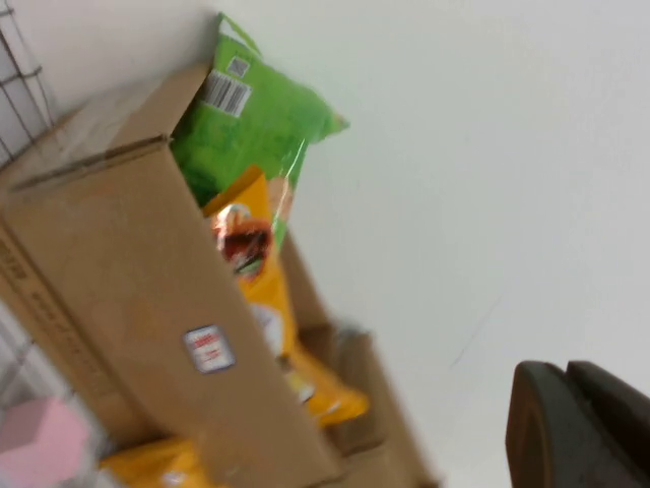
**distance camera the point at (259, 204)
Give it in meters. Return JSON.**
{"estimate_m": 0.432}

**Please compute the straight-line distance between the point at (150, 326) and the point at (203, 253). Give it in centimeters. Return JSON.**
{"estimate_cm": 6.9}

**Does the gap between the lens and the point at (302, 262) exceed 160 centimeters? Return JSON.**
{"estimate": false}

